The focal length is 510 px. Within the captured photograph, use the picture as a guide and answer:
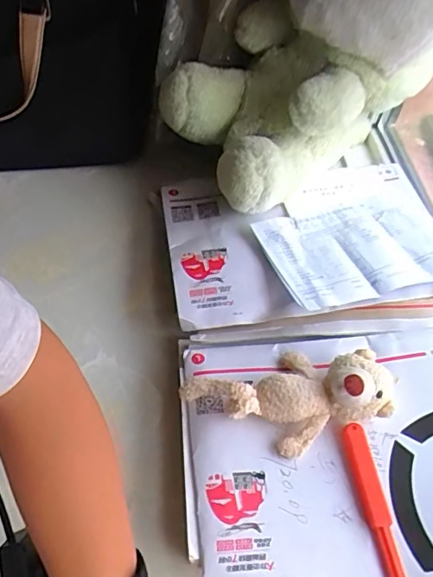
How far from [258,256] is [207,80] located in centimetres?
21.6

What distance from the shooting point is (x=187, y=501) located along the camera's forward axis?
0.438m

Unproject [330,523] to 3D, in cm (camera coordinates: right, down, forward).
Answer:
(10.0, 20.6, 43.2)

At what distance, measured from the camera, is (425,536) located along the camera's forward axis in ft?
1.407

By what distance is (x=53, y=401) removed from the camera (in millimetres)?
250

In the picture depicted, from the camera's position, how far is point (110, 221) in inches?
27.31

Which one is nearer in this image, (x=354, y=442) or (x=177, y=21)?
(x=354, y=442)

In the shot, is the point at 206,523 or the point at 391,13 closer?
the point at 206,523

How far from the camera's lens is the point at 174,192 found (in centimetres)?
68.8

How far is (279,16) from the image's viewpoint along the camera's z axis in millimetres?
602

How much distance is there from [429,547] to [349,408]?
5.16 inches

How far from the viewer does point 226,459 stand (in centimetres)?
45.6

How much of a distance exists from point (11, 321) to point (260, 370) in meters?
0.314

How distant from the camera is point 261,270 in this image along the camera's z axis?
580mm

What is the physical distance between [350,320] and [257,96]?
0.931ft

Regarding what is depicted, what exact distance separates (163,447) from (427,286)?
326 millimetres

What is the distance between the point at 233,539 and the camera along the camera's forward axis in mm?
413

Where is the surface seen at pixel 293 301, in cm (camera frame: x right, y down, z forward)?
(8.1, 1.6, 54.3)

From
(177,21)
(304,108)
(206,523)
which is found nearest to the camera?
(206,523)

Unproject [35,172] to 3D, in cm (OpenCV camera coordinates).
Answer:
(-26.0, -16.4, 73.2)

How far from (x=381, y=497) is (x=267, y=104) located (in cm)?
43.8

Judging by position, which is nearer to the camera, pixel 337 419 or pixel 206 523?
pixel 206 523

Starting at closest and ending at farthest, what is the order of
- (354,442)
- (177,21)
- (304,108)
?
(354,442)
(304,108)
(177,21)
